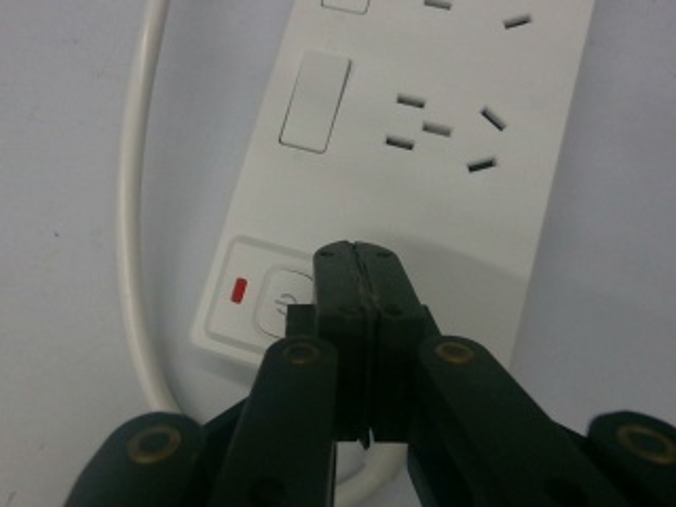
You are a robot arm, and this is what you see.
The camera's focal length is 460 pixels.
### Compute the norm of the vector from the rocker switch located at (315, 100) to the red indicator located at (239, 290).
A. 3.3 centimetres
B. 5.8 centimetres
B

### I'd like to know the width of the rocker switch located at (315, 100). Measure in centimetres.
1.4 centimetres

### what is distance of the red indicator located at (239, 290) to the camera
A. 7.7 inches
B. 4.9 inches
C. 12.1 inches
B

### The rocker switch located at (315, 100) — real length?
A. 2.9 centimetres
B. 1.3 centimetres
A

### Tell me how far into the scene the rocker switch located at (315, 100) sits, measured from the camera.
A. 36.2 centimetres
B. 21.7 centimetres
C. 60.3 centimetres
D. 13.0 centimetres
D

